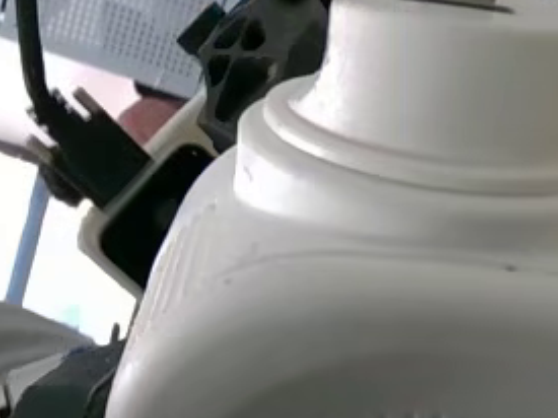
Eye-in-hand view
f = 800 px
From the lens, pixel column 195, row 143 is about 9 in away.
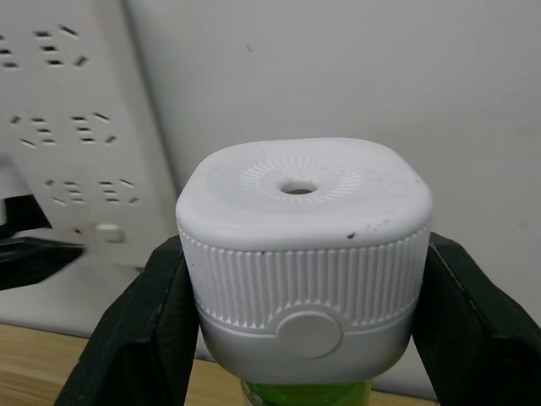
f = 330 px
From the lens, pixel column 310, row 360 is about 3 in away.
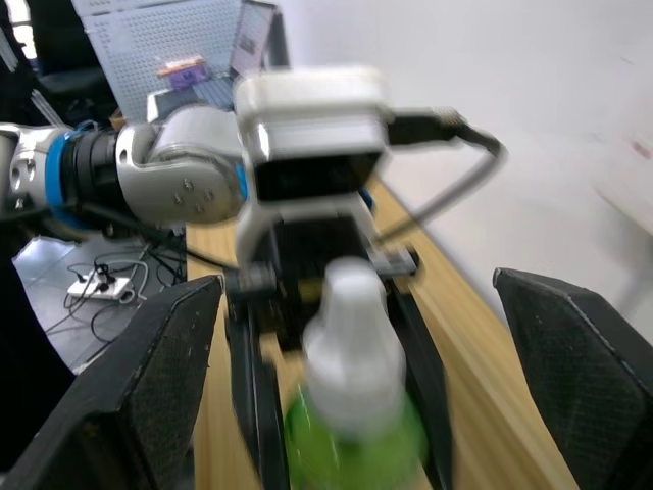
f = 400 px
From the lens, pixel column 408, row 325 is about 6 in away.
